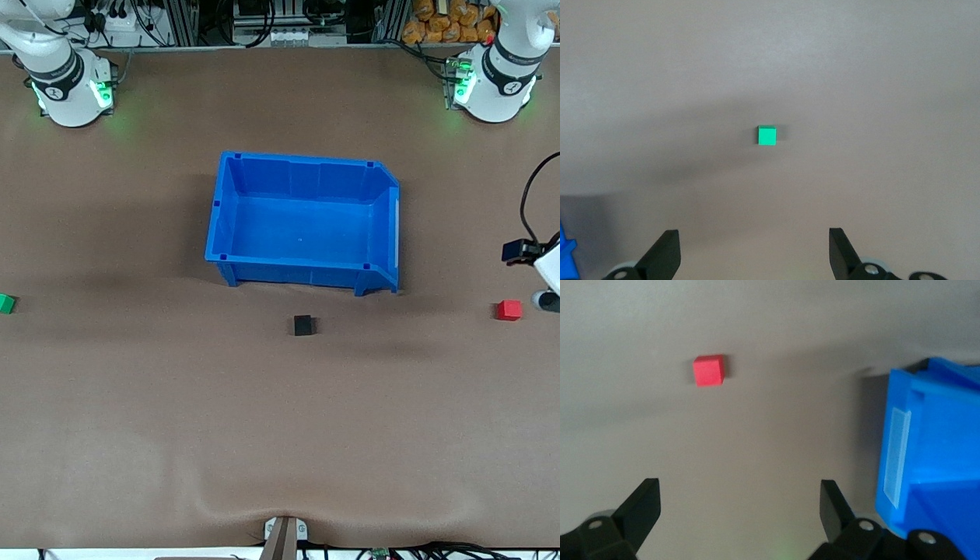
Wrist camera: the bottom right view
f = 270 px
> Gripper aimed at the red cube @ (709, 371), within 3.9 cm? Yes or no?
No
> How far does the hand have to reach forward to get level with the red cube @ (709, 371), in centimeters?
20.7 cm ahead.
